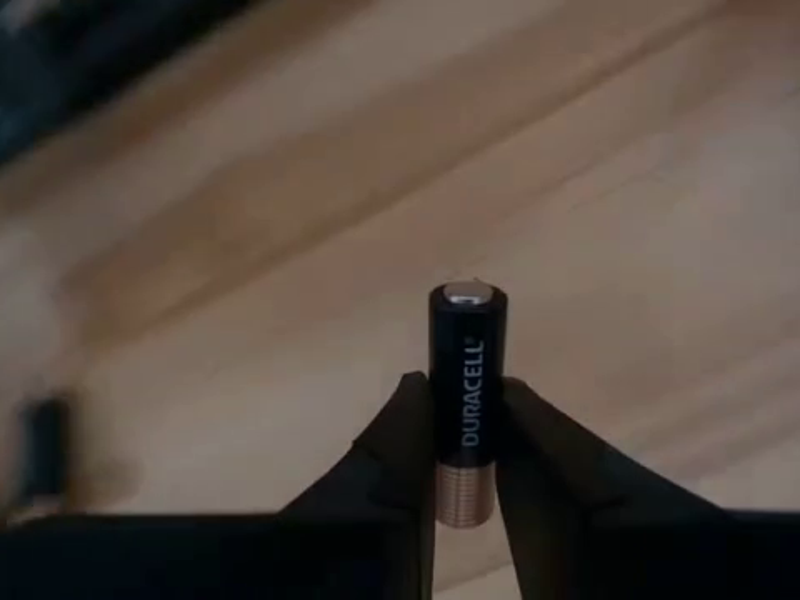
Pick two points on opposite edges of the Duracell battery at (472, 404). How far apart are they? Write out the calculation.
True span ≈ 1.1 cm
Opposite edges: (434, 404), (500, 404)
Apparent span = 500 − 434 = 66 px
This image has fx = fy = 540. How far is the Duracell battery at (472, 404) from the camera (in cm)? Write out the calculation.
Distance = focal length × true span ÷ apparent span = 540 × 1.1 ÷ 66 = 9.0 cm
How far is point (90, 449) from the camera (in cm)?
17.1
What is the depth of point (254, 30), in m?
0.153
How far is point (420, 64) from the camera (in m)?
0.151
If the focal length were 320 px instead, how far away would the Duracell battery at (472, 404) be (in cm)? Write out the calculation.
Distance = focal length × true span ÷ apparent span = 320 × 1.1 ÷ 66 = 5.3 cm
